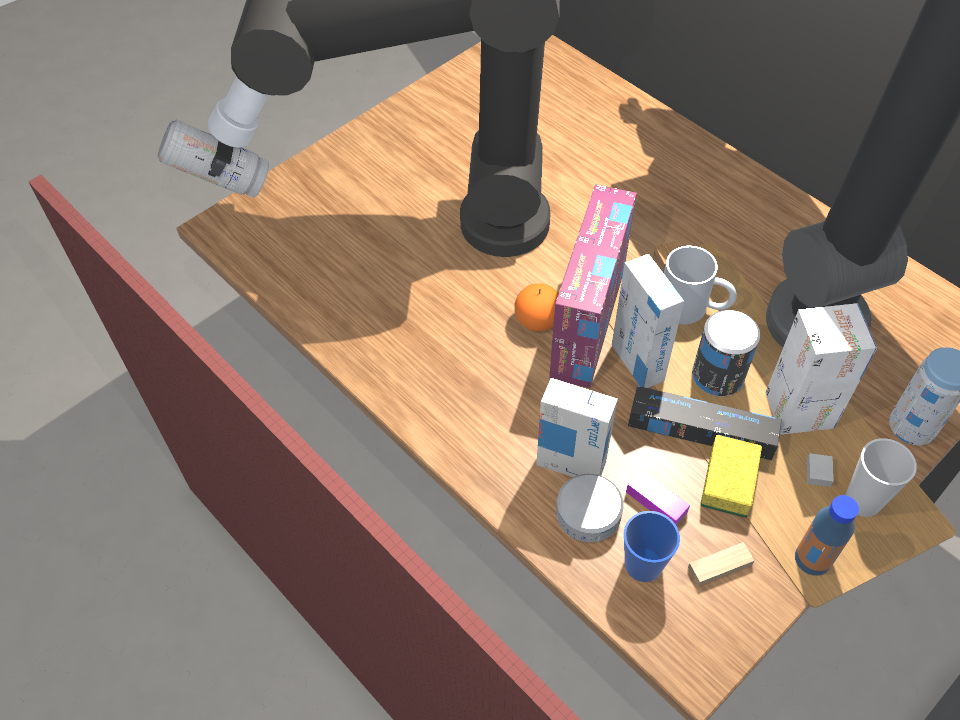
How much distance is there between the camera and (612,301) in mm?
1444

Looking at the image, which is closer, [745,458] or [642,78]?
[745,458]

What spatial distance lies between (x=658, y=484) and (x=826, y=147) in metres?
0.71

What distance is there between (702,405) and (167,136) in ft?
2.82

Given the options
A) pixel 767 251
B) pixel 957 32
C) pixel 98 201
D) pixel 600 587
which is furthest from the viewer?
pixel 98 201

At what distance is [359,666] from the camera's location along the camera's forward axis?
1.75 metres

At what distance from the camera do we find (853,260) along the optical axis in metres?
1.30

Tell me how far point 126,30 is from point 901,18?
2.35 metres

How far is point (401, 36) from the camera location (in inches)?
50.84

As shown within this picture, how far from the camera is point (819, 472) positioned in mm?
1319

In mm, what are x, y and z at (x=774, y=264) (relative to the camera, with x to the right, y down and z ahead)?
(456, -148, 1550)

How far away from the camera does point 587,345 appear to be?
1.34 meters

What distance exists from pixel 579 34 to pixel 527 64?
2.341 feet

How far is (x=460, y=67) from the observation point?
6.008 ft

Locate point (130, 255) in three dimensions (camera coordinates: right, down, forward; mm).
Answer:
(-870, -260, 2491)

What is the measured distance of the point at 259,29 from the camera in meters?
1.29

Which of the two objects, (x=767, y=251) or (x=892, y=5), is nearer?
(x=892, y=5)
